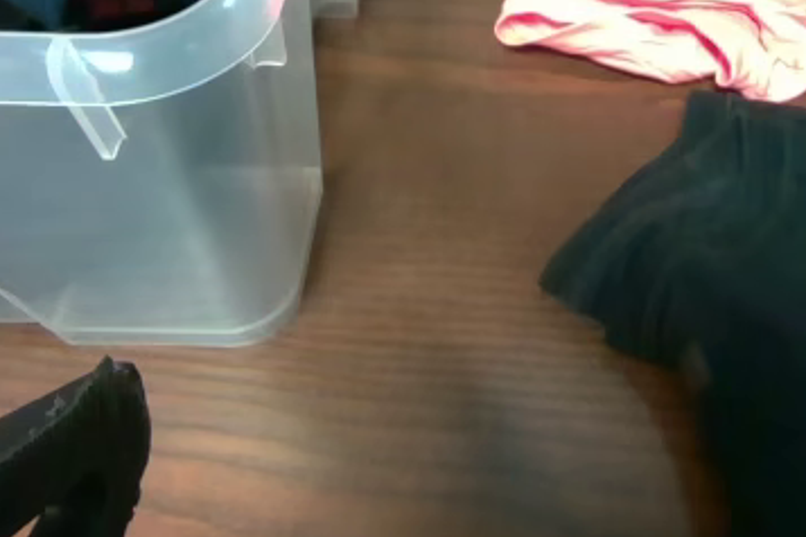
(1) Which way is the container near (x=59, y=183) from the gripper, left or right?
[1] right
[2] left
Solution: 2
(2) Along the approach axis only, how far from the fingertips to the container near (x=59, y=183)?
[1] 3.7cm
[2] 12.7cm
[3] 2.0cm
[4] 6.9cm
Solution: 4
